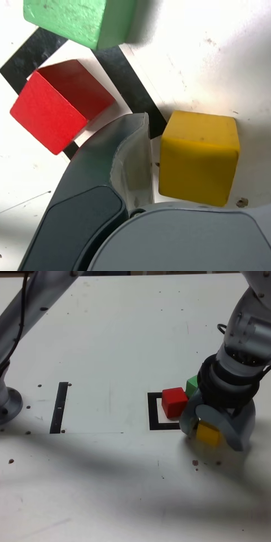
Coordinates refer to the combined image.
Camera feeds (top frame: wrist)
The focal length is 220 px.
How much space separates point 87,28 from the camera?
10.1 centimetres

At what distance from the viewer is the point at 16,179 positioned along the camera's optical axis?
23.9 centimetres

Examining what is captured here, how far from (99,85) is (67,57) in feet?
0.10

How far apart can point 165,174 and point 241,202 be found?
83mm

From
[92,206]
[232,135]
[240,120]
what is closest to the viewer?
[92,206]

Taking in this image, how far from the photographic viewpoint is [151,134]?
16.4 cm

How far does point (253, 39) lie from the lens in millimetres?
116

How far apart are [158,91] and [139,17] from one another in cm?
4.5

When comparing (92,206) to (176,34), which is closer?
(92,206)

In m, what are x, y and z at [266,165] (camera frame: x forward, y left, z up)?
(0.145, -0.090, -0.021)

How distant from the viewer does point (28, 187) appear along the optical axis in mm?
240

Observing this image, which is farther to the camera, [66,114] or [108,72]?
[108,72]

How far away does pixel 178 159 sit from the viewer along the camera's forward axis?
0.380 feet

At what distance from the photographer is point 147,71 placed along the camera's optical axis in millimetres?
142

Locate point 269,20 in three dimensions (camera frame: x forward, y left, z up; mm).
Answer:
(110, -69, 60)

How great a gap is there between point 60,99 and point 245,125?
114 millimetres

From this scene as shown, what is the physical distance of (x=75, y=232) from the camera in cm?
6.3
